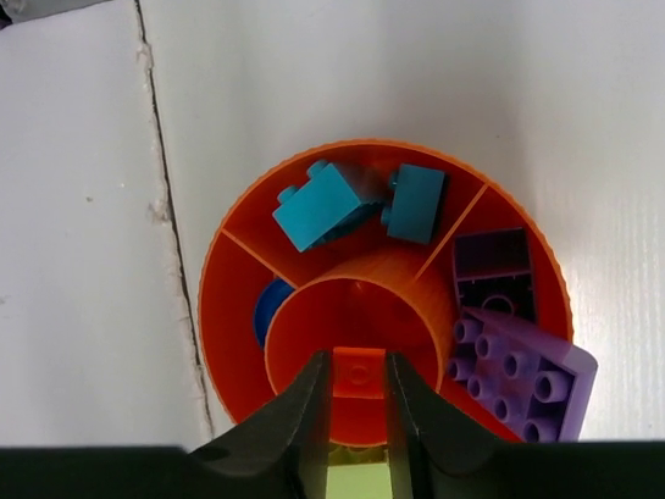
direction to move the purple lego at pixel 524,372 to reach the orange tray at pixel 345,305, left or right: left
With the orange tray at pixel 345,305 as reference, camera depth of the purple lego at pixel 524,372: closer.
